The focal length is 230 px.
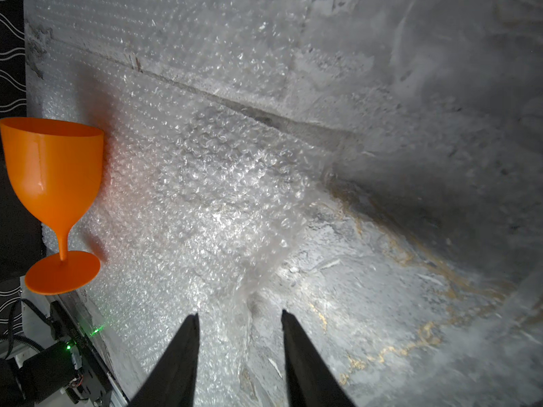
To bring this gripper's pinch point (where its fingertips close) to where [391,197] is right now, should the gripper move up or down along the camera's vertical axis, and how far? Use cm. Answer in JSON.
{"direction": "up", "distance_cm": 5.2}

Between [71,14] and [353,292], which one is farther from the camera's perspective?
[71,14]

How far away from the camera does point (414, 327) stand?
133 mm

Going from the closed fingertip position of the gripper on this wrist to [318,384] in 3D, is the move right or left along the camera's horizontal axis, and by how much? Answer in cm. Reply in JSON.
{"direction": "right", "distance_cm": 2.4}

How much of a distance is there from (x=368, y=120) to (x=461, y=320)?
4.02 inches

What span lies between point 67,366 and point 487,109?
0.551 meters

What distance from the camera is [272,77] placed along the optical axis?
0.462 feet

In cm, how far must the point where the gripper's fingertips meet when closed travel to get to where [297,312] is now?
7.4

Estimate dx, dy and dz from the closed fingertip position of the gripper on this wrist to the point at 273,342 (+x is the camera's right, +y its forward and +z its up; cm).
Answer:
(1.2, 7.9, -4.8)

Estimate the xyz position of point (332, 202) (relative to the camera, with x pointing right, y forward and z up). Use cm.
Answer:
(3.5, 14.0, 0.0)

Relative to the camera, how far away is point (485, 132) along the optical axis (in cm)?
11.0

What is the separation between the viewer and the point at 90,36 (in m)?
0.211

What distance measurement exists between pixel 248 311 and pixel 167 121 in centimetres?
15.8

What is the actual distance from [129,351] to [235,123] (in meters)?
0.300

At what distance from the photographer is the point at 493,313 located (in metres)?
0.119

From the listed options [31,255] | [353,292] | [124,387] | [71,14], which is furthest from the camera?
[31,255]

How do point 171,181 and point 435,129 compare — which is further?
point 171,181

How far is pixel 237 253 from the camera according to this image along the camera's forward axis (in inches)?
6.80

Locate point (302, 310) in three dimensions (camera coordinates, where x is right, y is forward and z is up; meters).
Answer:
(0.020, 0.159, -0.068)

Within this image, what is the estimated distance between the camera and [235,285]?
178 mm

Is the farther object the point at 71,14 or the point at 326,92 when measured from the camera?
the point at 71,14

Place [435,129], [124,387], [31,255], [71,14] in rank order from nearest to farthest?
[435,129]
[71,14]
[124,387]
[31,255]

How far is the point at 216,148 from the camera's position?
0.166m

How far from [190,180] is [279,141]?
83mm

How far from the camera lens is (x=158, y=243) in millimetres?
212

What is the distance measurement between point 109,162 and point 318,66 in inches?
8.93

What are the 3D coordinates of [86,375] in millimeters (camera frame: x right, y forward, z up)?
(-297, 335, -259)
